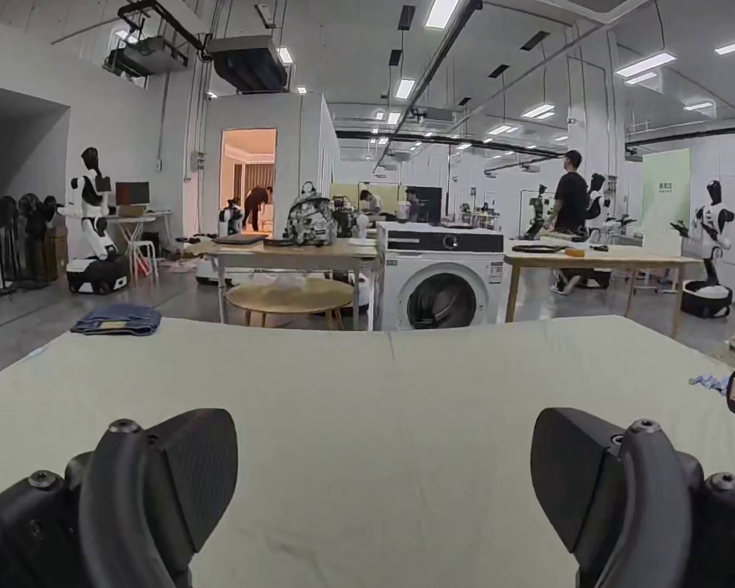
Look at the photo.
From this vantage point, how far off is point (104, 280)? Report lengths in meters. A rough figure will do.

About 2.8 metres.

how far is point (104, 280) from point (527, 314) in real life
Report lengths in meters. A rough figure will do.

They're about 4.3 metres apart.

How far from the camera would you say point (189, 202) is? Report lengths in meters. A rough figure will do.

The depth is 5.4 metres.

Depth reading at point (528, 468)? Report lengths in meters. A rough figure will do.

About 0.5 metres.

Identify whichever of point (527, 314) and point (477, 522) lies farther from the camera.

The farther one is point (527, 314).

